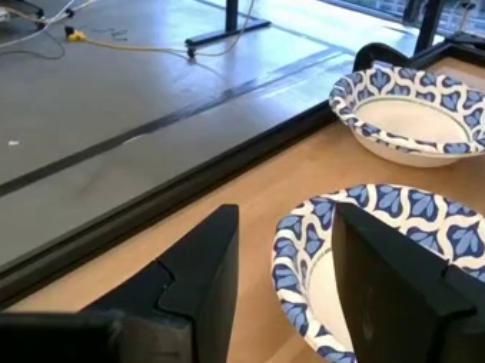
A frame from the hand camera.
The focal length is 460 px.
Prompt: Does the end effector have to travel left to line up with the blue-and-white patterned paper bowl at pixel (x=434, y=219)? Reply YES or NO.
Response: NO.

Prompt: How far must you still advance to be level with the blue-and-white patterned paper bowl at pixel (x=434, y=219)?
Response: 23.0 cm.

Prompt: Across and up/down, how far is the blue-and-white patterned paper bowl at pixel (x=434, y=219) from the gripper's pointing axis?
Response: Right: 13.9 cm, down: 12.8 cm.

